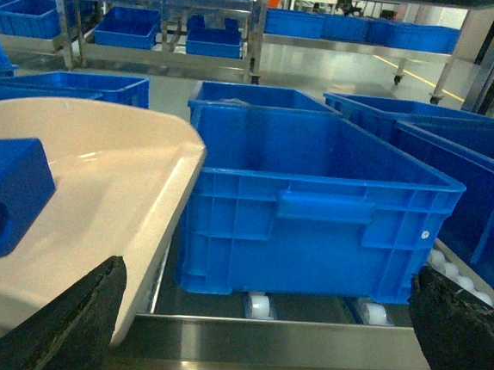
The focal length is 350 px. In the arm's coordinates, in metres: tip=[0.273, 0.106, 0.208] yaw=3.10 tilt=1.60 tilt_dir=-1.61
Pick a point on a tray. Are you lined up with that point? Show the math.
Tray: at (116, 183)
Spot straight below the gripper: below the picture
Offset right in the picture ≈ -0.101 m
Offset up in the picture ≈ 0.193 m
Picture right, in the arm's axes = (cos(yaw), sin(yaw)) = (cos(3.10), sin(3.10)) = (-0.999, 0.042)
Picture up, in the arm's axes = (-sin(yaw), cos(yaw)) = (-0.042, -0.999)
Move = offset right · picture right + offset up · picture up = -0.101 · (-0.999, 0.042) + 0.193 · (-0.042, -0.999) = (0.093, -0.197) m
Goal = tip + move = (0.273, 0.106) + (0.093, -0.197) = (0.366, -0.091) m
Length of the move = √(0.093² + (-0.197)²) = 0.218 m
Lined up (within 0.02 m)? 0.218 ≥ 0.02, so no
